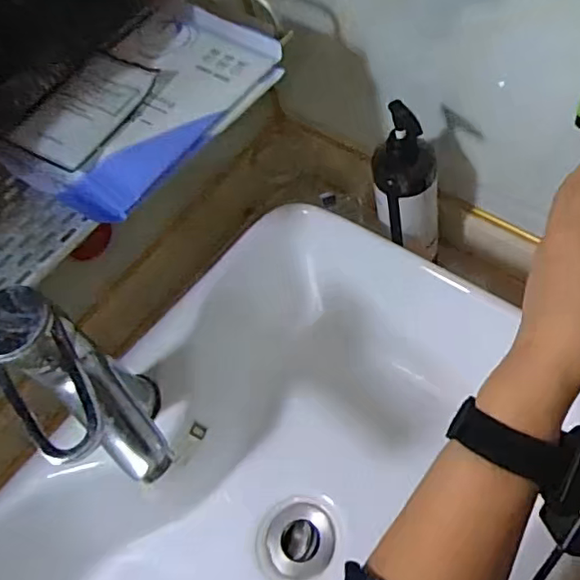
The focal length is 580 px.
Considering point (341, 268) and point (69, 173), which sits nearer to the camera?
point (69, 173)

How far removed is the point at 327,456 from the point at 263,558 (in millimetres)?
114

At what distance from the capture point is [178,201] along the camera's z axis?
2.123ft

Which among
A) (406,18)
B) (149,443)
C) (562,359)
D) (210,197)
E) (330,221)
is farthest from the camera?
(210,197)

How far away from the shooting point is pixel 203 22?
0.485 meters

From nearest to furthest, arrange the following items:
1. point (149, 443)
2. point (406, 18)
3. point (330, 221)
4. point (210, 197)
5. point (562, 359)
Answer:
point (562, 359)
point (149, 443)
point (406, 18)
point (330, 221)
point (210, 197)

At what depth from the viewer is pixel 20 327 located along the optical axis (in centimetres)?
33.4

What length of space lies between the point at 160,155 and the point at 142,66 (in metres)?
0.093

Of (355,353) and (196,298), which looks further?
(355,353)

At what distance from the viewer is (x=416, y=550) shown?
27.8 centimetres

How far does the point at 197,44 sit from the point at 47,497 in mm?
366

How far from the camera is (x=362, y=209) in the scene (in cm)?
66.3

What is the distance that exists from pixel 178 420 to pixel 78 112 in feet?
0.814

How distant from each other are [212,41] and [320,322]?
269mm

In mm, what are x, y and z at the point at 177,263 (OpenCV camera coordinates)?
(-126, -30, 668)

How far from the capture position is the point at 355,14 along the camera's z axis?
0.507m

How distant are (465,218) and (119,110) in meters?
0.345

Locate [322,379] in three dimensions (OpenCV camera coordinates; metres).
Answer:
(0.033, 0.089, 0.577)

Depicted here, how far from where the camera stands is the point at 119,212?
1.319ft

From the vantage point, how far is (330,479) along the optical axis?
56.5 cm

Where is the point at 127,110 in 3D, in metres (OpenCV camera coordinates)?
(-0.120, -0.134, 0.445)

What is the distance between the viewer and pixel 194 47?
47.2 centimetres
